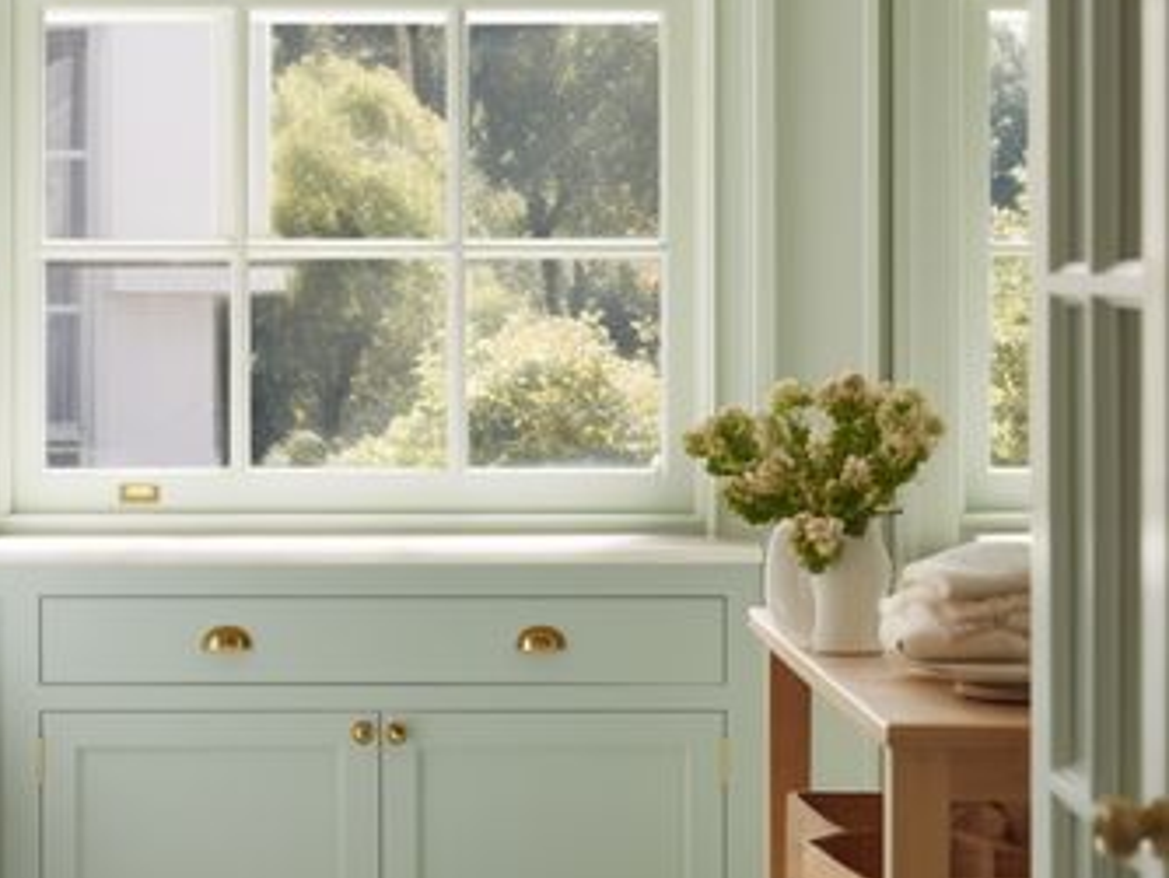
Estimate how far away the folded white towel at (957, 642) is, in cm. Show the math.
Endpoints: (885, 645), (1029, 645)
Physical size ≈ 15.9 cm
Apparent size = 1029 − 885 = 144 px
Focal length ≈ 2670 px
Depth = focal length × physical size ÷ apparent size = 2670 × 15.9 ÷ 144 = 294.8 cm
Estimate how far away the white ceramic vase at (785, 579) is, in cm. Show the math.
Endpoints: (784, 525), (793, 642)
Physical size ≈ 15.1 cm
Apparent size = √((793 − 784)² + (642 − 525)²) = 117 px
Depth = focal length × physical size ÷ apparent size = 2670 × 15.1 ÷ 117 = 344.6 cm
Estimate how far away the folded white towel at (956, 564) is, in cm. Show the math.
Endpoints: (898, 579), (1030, 572)
Physical size ≈ 14.7 cm
Apparent size = √((1030 − 898)² + (579 − 572)²) = 132 px
Depth = focal length × physical size ÷ apparent size = 2670 × 14.7 ÷ 132 = 297.3 cm
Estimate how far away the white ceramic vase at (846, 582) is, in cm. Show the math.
Endpoints: (874, 522), (872, 655)
Physical size ≈ 16.3 cm
Apparent size = √((874 − 872)² + (655 − 522)²) = 133 px
Depth = focal length × physical size ÷ apparent size = 2670 × 16.3 ÷ 133 = 327.2 cm
